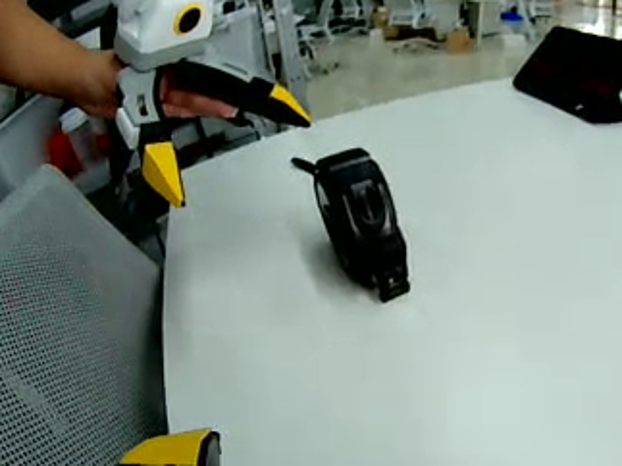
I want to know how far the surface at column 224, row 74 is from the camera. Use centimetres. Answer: 33.9 centimetres.
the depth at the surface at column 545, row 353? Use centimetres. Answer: 20.3 centimetres.
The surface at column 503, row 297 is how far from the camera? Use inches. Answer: 9.8 inches.
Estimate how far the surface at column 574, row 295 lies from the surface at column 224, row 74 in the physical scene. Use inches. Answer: 13.1 inches.
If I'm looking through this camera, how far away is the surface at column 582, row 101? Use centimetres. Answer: 46.4 centimetres.
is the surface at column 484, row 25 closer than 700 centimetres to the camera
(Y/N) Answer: Y.
